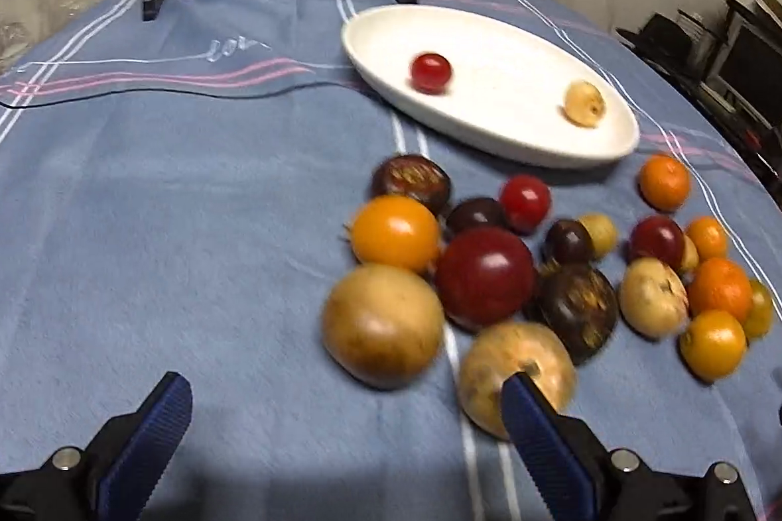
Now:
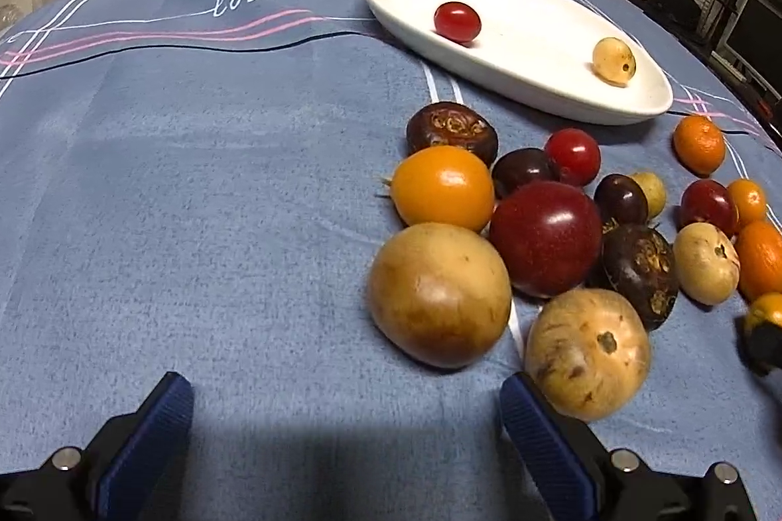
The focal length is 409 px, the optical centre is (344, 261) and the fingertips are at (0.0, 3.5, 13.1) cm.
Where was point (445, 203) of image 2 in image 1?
[393, 247]
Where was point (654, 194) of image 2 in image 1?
[603, 235]
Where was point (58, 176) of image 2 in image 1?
[65, 209]
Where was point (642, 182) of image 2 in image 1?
[590, 225]
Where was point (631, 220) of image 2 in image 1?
[576, 260]
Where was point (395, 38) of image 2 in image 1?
[371, 89]
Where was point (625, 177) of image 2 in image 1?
[572, 221]
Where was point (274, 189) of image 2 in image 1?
[251, 230]
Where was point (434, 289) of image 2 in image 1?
[371, 322]
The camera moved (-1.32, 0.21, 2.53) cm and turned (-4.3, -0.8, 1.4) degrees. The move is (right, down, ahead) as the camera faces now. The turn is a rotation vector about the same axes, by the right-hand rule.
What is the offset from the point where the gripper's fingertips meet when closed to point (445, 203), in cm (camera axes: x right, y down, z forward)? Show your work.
In image 1: (393, 247)
Lens distortion: small
Without the rotation = (393, 247) rotated by (4.3, 0.8, -1.4) degrees = (398, 215)
Parallax in x = 398 − 445 = -47 px
Pixels from centre = 398 − 344 = 54 px
Depth = (focal length × move right − pixels from centre × move ahead) ÷ parallax = (409 × (-1.32) − 54 × 2.53) ÷ (-47) = (-539.88 − 136.62) ÷ (-47) = -676.5 ÷ (-47) = 14.4 cm
Right of the camera ≈ 3.7 cm
Down from the camera ≈ -2.1 cm
Offset = (right, down, depth) − fingertips = (3.7, -2.1, 14.4) − (0.0, 3.5, 13.1) = (3.7, -5.6, 1.3) cm
Between the fingers? no
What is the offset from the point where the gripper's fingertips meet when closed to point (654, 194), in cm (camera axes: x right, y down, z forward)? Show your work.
In image 1: (603, 235)
Lens distortion: too large to triangulate
Estimated depth ≈ 15.8 cm
Right of the camera ≈ 15.5 cm
Down from the camera ≈ -3.3 cm
Offset = (right, down, depth) − fingertips = (15.5, -3.3, 15.8) − (0.0, 3.5, 13.1) = (15.5, -6.8, 2.7) cm
Between the fingers? no
